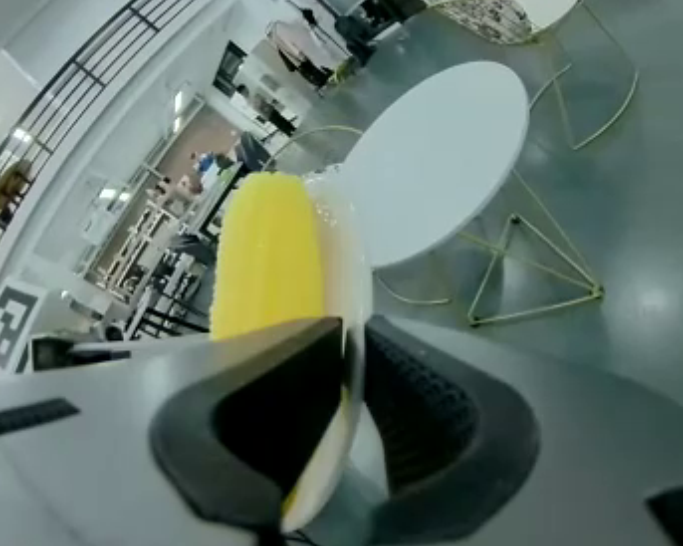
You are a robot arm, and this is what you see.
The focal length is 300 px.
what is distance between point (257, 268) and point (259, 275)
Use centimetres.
0.3 centimetres

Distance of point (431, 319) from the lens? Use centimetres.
115.2 centimetres

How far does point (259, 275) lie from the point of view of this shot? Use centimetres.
12.6 centimetres

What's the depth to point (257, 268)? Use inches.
5.0 inches

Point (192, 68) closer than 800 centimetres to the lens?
yes

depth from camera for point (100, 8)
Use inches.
105.2 inches

